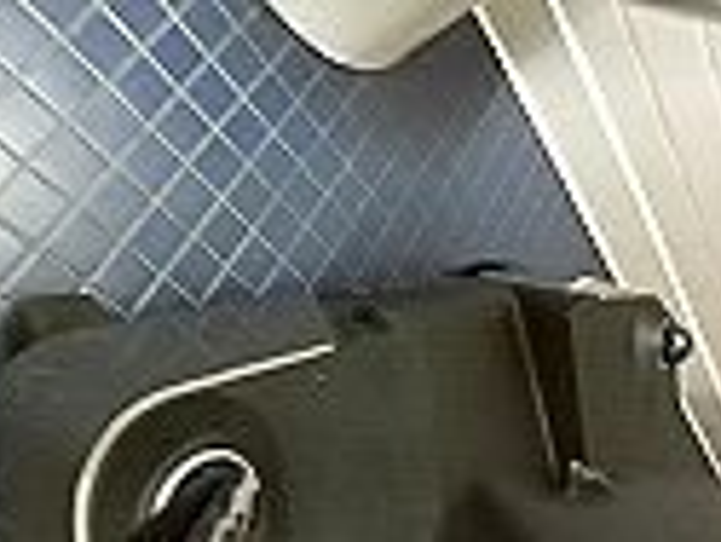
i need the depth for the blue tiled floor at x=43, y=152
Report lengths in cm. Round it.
44cm
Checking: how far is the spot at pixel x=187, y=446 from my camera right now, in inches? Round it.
9in
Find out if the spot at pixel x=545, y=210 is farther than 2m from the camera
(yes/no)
no
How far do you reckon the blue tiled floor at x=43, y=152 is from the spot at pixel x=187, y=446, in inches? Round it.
14in
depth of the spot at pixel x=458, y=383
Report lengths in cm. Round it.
44cm
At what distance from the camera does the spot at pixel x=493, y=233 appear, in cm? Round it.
86cm
